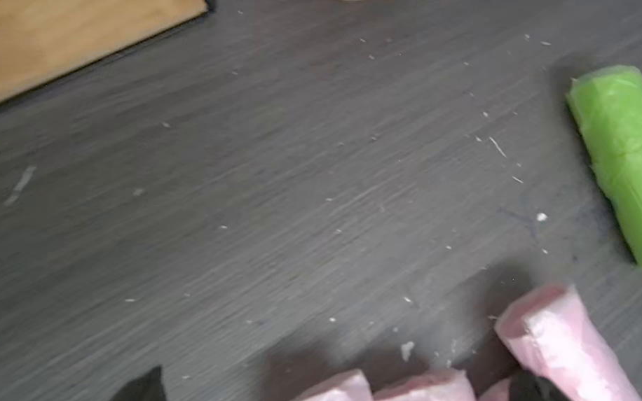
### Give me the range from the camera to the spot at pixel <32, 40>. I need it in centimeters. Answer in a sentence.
The estimated depth of the spot at pixel <32, 40> from the camera is 26.9 centimeters.

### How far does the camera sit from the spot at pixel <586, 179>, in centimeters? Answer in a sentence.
Measured from the camera, the spot at pixel <586, 179> is 35.9 centimeters away.

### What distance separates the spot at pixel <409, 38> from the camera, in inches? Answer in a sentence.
The z-distance from the camera to the spot at pixel <409, 38> is 13.8 inches.

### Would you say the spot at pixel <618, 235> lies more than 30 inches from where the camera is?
Nope.

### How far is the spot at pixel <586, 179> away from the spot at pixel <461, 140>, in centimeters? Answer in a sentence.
The straight-line distance between the spot at pixel <586, 179> and the spot at pixel <461, 140> is 10.6 centimeters.

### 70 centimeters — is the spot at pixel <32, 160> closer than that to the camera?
Yep.

